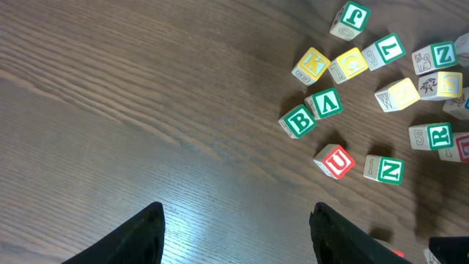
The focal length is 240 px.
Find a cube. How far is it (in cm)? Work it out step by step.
Position in the image: (349, 23)
Opposite edges: (336, 14), (363, 28)
Size in the image = √((363 − 336)² + (28 − 14)²) = 30 px
True size ≈ 3.6 cm
Depth = focal length × true size ÷ size in the image = 240 × 3.6 ÷ 30 = 28.8 cm
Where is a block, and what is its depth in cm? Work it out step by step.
Position in the image: (311, 66)
Opposite edges: (300, 80), (321, 54)
Size in the image = √((321 − 300)² + (80 − 54)²) = 33 px
True size ≈ 3.9 cm
Depth = focal length × true size ÷ size in the image = 240 × 3.9 ÷ 33 = 28.4 cm
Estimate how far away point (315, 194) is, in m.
0.308
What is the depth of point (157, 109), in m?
0.306
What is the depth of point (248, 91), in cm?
30.9
